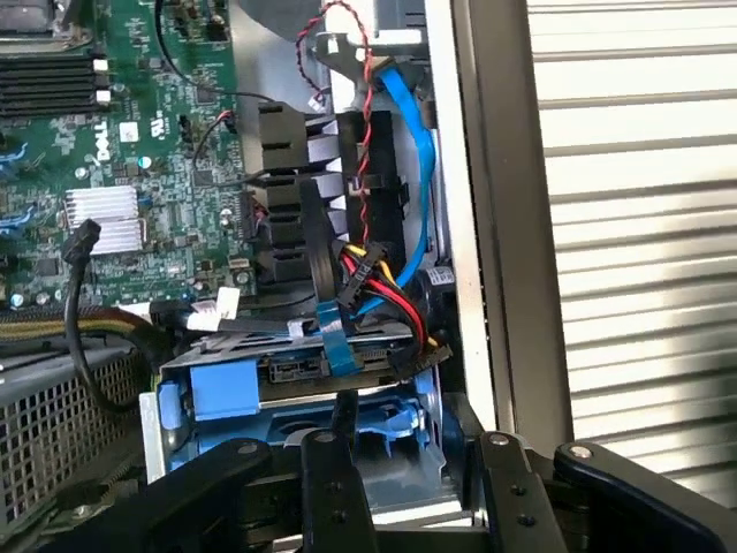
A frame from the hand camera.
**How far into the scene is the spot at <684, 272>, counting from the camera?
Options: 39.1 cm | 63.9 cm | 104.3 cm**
39.1 cm

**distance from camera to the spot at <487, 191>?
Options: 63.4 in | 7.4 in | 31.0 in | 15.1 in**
7.4 in

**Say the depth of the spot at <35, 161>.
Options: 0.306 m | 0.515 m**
0.306 m

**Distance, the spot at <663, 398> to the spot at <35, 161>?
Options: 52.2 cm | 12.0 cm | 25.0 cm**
52.2 cm

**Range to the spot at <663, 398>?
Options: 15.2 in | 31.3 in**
15.2 in

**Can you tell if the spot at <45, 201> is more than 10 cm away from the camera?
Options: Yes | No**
Yes

